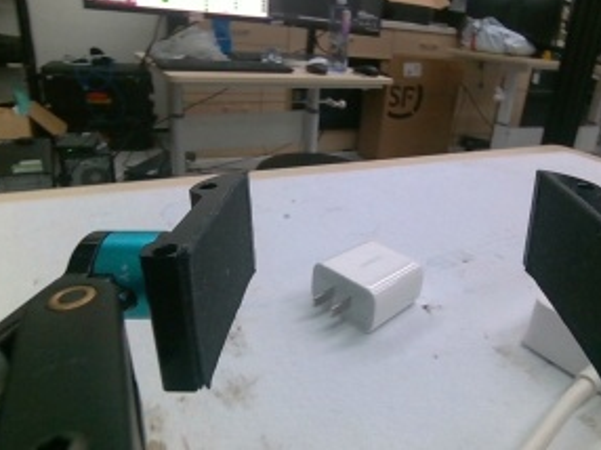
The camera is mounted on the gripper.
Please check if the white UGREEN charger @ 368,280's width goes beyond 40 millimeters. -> yes
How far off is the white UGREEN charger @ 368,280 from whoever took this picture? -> 251 millimeters.
